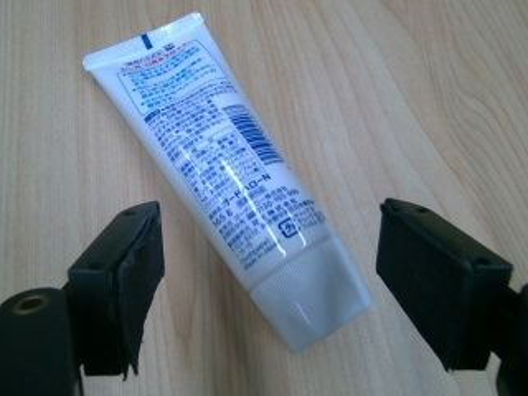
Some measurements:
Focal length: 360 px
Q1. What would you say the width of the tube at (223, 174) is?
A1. 1.5 inches

